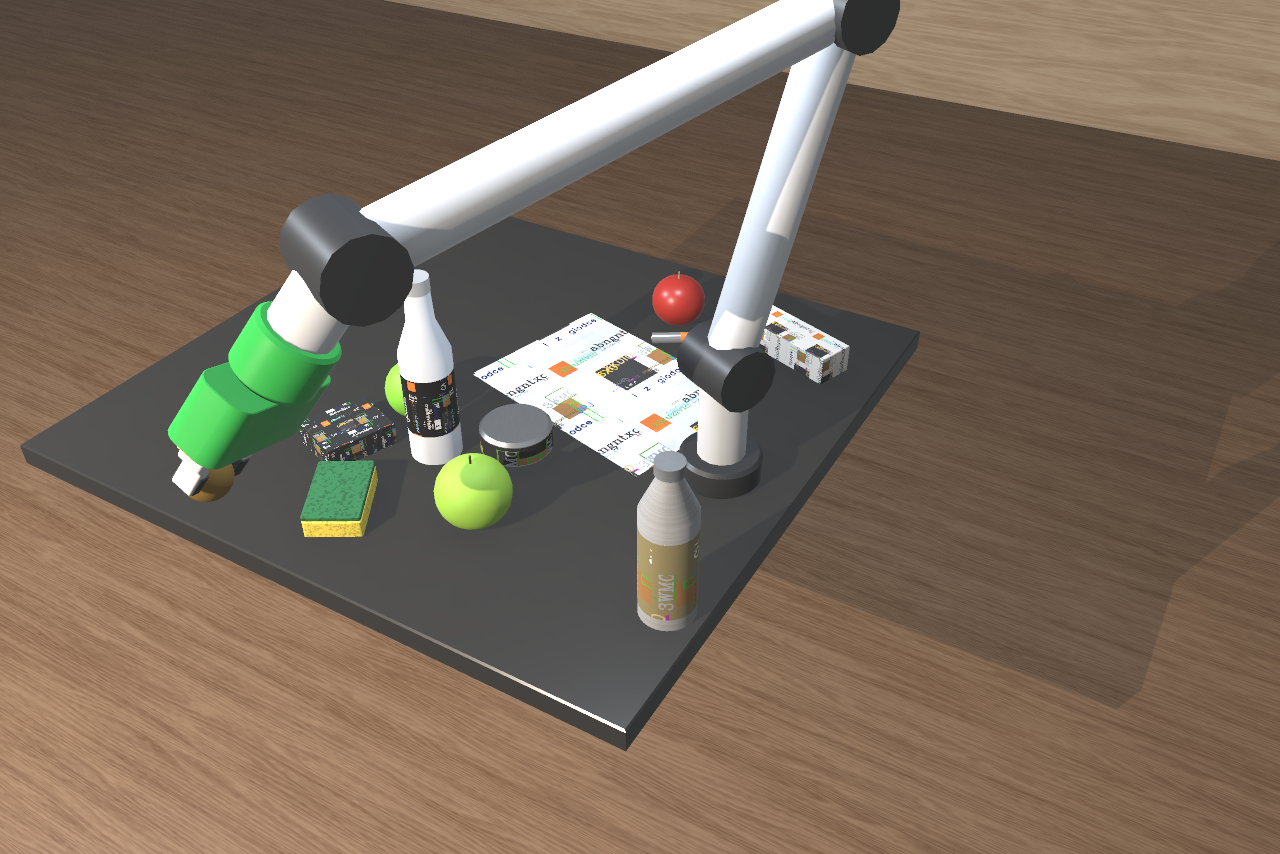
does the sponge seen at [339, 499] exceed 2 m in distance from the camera No.
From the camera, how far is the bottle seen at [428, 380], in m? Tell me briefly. About 1.28 m.
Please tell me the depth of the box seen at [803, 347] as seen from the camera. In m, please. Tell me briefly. I'd say 1.48 m.
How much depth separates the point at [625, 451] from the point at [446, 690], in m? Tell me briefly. The gap is 0.59 m.
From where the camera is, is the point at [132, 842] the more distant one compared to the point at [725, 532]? Yes.
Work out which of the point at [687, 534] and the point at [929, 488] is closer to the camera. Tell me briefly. The point at [687, 534] is nearer the lens.
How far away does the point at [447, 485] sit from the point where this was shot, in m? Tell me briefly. Close to 1.22 m.
